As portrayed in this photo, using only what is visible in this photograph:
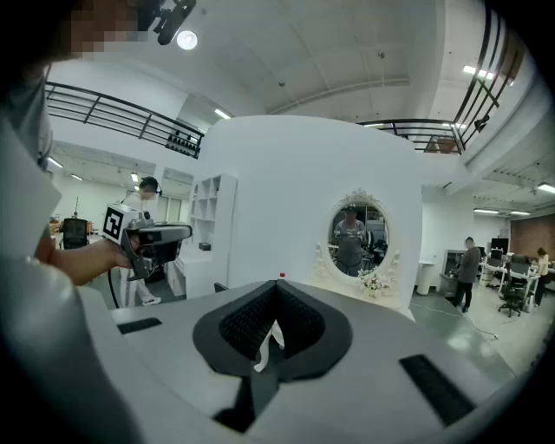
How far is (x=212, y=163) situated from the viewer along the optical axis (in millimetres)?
2338

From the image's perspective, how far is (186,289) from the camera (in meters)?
1.250

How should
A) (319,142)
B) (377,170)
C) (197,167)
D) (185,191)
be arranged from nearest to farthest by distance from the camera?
(377,170) < (319,142) < (197,167) < (185,191)

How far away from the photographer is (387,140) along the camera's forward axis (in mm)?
759

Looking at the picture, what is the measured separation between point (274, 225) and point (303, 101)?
5.105m

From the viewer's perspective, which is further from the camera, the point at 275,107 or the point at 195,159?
the point at 275,107

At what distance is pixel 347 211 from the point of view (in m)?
0.946

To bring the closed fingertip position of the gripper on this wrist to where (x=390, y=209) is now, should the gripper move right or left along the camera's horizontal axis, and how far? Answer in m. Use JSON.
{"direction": "right", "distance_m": 0.785}

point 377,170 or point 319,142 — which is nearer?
point 377,170

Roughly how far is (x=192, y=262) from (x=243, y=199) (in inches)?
38.67

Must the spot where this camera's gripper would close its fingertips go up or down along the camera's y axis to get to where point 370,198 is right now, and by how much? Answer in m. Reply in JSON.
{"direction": "up", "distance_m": 0.209}

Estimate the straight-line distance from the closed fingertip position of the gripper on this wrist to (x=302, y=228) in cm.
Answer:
105.6

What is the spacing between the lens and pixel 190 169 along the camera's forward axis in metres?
2.907

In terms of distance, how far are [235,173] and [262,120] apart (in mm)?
878

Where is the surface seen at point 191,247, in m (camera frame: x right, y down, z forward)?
(-1.462, 0.457, 1.952)

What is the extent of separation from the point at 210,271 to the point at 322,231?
1.435 metres

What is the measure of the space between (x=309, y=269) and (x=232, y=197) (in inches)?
52.75

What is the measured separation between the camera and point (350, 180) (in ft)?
3.026

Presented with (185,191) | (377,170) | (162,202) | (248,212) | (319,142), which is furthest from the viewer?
(185,191)

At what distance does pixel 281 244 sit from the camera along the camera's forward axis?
125.3cm

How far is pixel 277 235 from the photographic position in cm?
128.4

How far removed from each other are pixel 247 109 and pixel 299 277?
17.991ft

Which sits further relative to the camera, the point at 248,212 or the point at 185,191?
the point at 185,191

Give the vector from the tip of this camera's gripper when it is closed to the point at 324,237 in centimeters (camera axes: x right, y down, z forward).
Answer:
(37.4, 7.9, 89.2)

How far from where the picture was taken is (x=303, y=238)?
1127 mm

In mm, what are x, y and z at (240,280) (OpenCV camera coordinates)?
(-479, 768, 1556)

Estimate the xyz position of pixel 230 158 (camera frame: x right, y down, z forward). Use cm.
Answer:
(-78.7, -102.3, 196.8)
